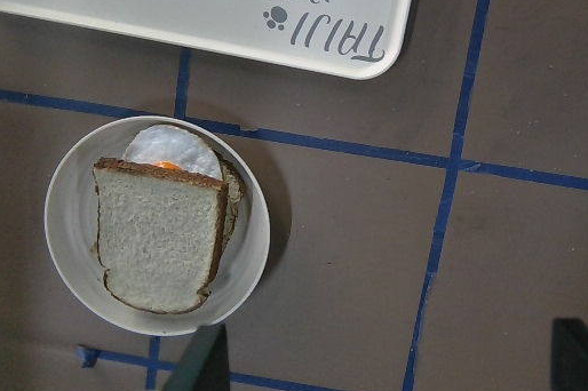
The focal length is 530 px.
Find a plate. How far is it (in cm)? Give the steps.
Location: (71, 204)
Opposite edges: (75, 144), (238, 307)
Size in the image = √((238 - 75)² + (307 - 144)²) = 231 px
True size ≈ 19.8 cm
Depth = focal length × true size / size in the image = 530 × 19.8 / 231 = 45.4 cm
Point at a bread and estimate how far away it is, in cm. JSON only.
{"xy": [165, 220], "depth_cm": 43.9}
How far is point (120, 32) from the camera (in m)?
0.450
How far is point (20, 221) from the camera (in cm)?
49.4
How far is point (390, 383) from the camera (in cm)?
49.7
